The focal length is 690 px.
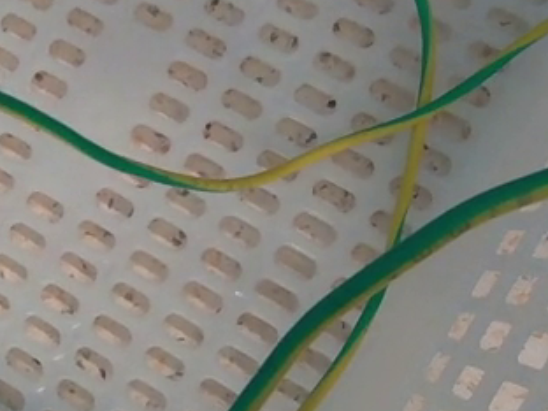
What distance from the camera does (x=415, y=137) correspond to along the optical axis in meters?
0.173

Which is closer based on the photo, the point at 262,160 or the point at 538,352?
the point at 538,352

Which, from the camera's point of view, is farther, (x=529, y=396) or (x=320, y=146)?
(x=320, y=146)

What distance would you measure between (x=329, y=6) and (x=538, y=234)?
7.4 cm

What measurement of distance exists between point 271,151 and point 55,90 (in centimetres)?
5.9

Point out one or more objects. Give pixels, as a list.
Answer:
- yellow-green cable (390,255)

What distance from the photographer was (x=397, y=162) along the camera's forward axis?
0.172 metres

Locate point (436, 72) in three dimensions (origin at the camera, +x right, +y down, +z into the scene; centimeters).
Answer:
(3.8, -3.1, 17.5)

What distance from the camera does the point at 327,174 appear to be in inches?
6.79

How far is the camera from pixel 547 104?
172 millimetres

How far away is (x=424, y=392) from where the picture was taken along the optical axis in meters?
0.160

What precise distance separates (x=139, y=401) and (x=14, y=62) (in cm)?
9.5

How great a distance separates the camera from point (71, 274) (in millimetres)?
172

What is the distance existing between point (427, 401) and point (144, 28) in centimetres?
11.4

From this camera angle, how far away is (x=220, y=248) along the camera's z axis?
17.1 cm

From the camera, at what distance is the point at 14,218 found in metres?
0.172

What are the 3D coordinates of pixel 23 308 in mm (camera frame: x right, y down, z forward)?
(-65, 26, 169)

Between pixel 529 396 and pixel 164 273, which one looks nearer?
pixel 529 396
